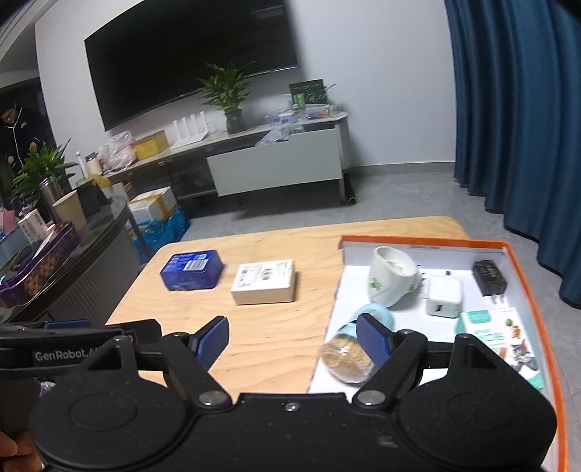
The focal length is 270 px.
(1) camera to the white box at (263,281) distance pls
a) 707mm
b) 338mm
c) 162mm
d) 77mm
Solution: b
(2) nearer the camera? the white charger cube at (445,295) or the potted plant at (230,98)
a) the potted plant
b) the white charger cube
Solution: b
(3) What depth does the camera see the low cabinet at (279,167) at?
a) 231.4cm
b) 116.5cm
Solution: b
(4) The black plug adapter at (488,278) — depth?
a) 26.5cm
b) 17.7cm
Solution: a
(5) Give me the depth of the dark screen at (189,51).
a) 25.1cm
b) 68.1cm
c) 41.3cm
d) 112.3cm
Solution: d
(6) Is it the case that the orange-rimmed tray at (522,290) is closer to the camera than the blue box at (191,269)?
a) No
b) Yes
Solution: b
